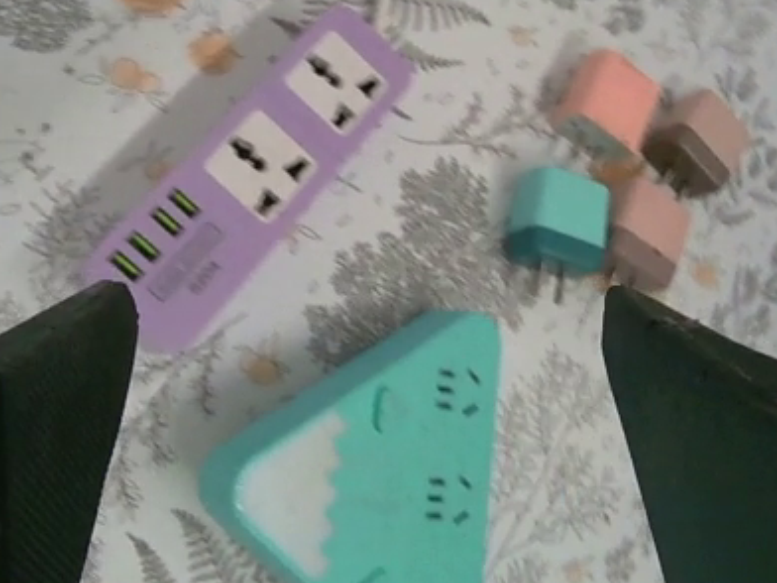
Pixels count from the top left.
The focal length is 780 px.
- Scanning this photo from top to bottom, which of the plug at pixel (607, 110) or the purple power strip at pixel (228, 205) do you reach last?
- the purple power strip
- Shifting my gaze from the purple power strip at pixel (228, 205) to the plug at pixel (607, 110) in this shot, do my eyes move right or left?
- right
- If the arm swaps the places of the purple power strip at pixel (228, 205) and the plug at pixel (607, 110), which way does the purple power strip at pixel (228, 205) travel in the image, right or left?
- right
